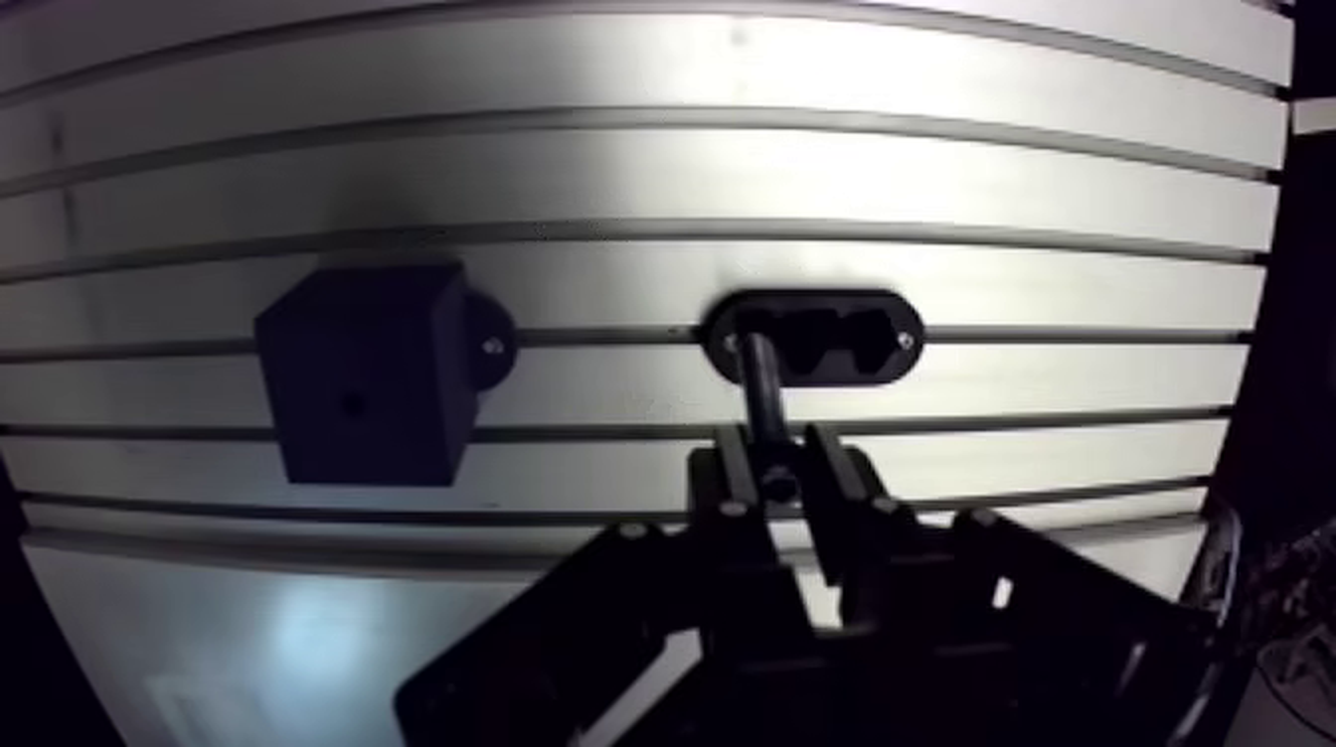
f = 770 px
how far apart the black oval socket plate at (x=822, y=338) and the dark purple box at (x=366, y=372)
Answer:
191 mm
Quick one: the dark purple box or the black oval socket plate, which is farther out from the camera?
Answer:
The black oval socket plate
